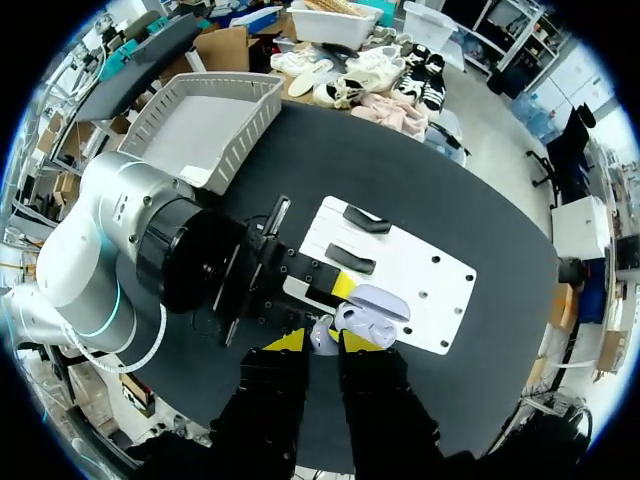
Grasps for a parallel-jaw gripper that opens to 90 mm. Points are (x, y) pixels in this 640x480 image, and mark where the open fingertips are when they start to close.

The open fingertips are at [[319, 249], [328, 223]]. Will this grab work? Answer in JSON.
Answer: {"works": false, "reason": "slips"}

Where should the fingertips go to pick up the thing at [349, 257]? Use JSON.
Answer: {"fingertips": [[342, 274], [353, 247]]}

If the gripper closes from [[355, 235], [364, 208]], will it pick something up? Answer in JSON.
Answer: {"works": true}

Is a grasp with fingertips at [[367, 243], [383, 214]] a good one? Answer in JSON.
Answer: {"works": true}

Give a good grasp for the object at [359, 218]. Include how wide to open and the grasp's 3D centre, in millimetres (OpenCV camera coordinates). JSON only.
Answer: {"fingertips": [[358, 236], [369, 211]], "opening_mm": 42, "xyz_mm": [58, -40, 306]}

